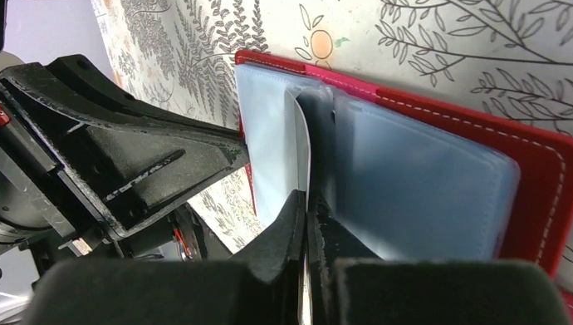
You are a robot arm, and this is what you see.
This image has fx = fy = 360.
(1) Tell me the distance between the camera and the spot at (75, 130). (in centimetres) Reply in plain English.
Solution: 19.0 cm from the camera.
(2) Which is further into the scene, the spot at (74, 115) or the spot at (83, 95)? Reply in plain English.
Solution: The spot at (83, 95) is more distant.
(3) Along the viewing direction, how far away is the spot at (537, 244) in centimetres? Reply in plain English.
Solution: About 8.5 cm.
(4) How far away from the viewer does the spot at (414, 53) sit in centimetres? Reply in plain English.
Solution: It's roughly 10.0 cm from the lens.
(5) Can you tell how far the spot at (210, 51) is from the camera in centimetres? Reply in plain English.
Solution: 22.2 cm.
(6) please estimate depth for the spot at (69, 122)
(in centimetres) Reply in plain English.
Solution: The depth is 18.8 cm.
